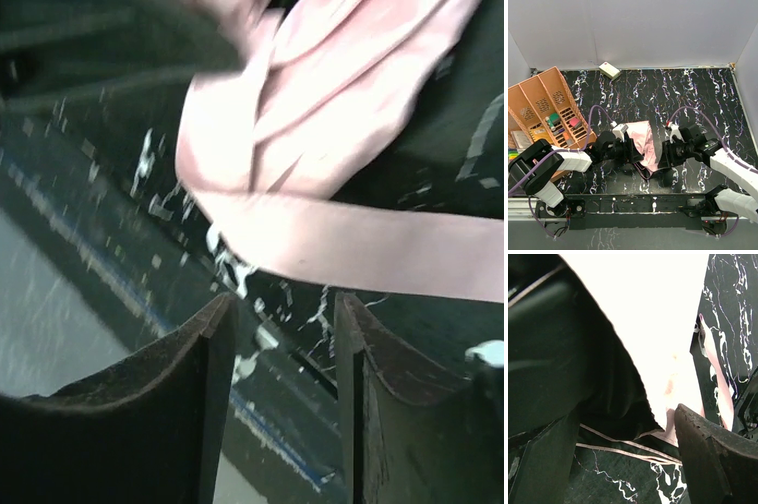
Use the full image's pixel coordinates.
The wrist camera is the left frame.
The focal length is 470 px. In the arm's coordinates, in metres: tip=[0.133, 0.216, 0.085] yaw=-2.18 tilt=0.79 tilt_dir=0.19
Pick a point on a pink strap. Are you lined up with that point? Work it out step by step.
Pink strap: pixel (458, 254)
Spot straight below the gripper: (323, 279)
Gap right in the image ≈ 0.038 m
Gap up in the image ≈ 0.010 m
Image right, in the arm's axes = (cos(yaw), sin(yaw)) = (cos(-2.18), sin(-2.18)) = (-0.572, -0.820)
Image up, in the arm's axes = (-sin(yaw), cos(yaw)) = (0.820, -0.572)
Move = gap right * image right + gap up * image up = 0.038 * (-0.572, -0.820) + 0.010 * (0.820, -0.572) = (-0.014, -0.037) m
Target = tip + move = (0.133, 0.216) + (-0.014, -0.037) = (0.119, 0.179) m
Length of the move = sqrt((-0.014)^2 + (-0.037)^2) = 0.040 m
Lined up (within 0.02 m)? 0.040 >= 0.02, so no
